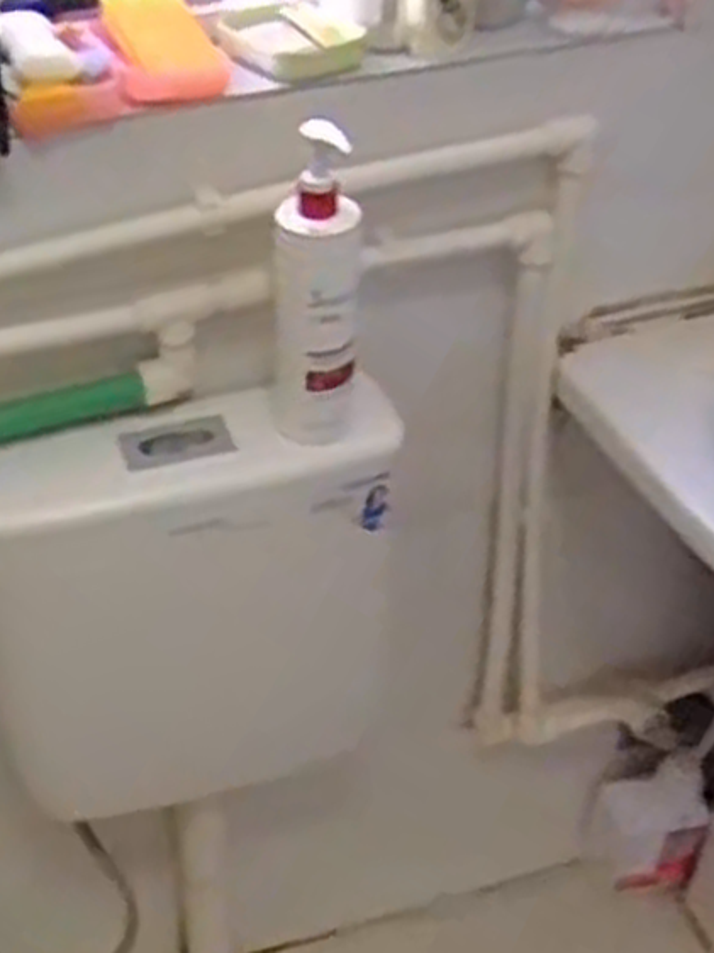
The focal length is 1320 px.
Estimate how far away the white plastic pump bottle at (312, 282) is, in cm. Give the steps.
Opposite edges: (320, 118), (316, 445)
Actual size: about 22.6 cm
Size in pixels = sqrt((320 - 316)^2 + (445 - 118)^2) = 327 px
Depth = focal length * actual size / size in pixels = 1320 * 22.6 / 327 = 91.2 cm
